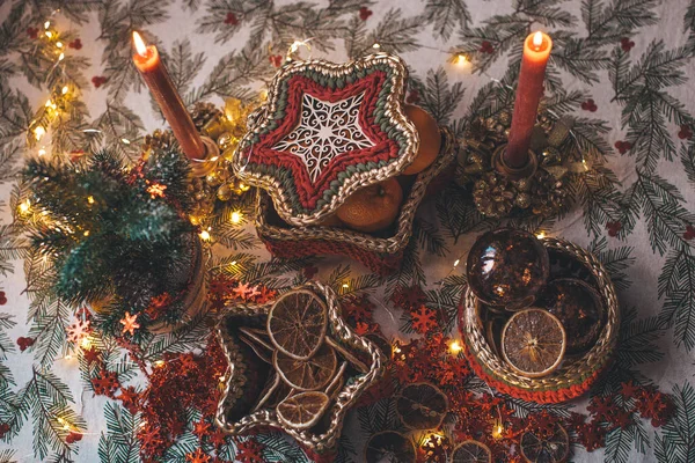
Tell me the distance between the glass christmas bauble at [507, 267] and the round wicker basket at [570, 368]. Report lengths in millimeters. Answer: 104
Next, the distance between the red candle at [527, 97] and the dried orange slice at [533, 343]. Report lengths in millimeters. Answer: 211
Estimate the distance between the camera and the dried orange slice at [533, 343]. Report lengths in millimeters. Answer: 929
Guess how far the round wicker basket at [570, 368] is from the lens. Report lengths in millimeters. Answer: 930
